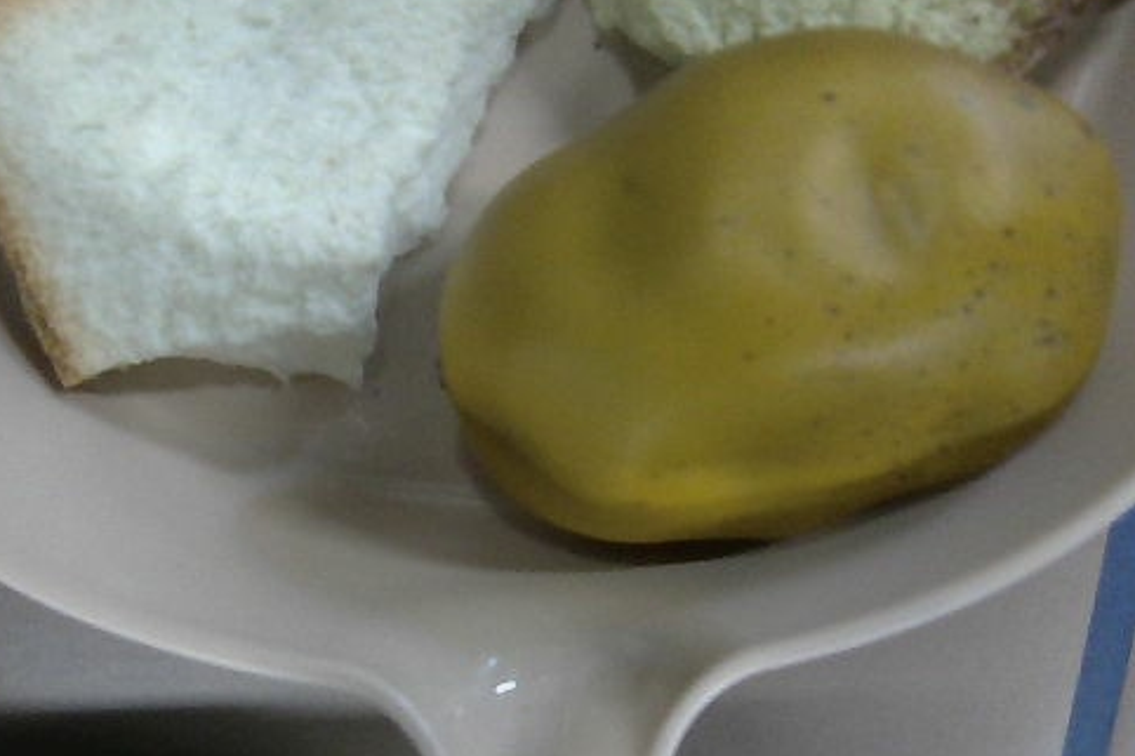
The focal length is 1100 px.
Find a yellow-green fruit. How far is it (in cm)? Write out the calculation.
Pixel: (806, 288)
Edges: (452, 395), (1114, 174)
Size in pixels = √((1114 - 452)² + (395 - 174)²) = 698 px
Physical size ≈ 9.6 cm
Distance = focal length · physical size / size in pixels = 1100 · 9.6 / 698 = 15.1 cm
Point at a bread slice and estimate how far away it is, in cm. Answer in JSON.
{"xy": [206, 156], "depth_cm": 17.3}
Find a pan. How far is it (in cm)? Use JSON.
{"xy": [300, 533], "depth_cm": 19.3}
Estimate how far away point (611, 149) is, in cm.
14.9
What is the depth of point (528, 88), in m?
0.181
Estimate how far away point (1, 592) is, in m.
0.215
